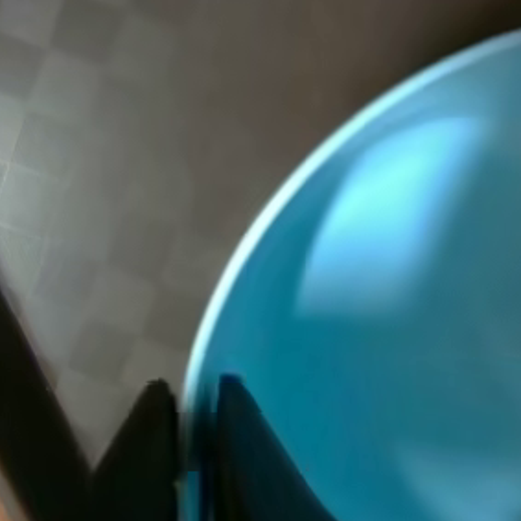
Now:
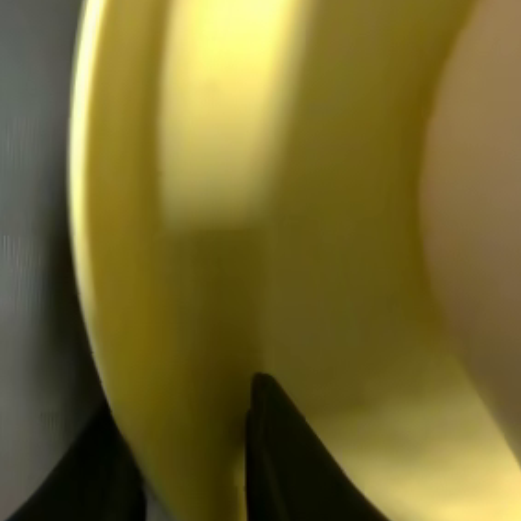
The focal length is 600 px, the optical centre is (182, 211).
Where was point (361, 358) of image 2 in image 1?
out of view
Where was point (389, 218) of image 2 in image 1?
out of view
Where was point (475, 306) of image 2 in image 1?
out of view
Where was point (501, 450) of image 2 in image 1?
out of view
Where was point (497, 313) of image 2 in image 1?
out of view
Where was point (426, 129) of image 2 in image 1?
out of view
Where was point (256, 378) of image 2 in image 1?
on the gripper
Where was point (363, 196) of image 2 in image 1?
out of view
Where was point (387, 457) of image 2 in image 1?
out of view
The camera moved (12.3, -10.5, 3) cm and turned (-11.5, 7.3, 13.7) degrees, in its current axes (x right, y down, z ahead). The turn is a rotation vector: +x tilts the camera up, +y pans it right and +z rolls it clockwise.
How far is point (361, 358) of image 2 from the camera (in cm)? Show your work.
Match in image 1: out of view, so can't triangulate
Estimated depth ≈ 9.5 cm
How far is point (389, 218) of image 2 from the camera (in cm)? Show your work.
Match in image 1: out of view, so can't triangulate
Estimated depth ≈ 9.0 cm
